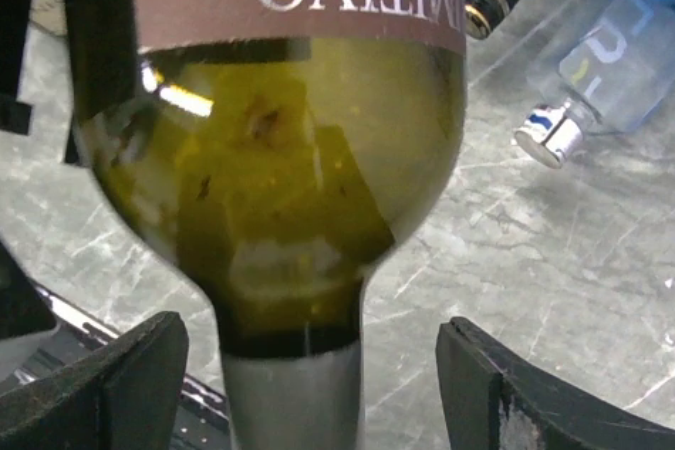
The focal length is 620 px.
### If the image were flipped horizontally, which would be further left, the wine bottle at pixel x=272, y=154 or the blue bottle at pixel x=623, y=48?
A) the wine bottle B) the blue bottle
B

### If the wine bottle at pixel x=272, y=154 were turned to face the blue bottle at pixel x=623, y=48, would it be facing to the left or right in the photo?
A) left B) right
B

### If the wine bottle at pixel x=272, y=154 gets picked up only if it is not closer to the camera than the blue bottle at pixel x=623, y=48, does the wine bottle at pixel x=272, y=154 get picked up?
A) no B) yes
A

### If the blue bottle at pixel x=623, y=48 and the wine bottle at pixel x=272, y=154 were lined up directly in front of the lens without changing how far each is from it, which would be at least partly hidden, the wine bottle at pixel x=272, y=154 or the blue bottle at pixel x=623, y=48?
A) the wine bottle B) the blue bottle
B

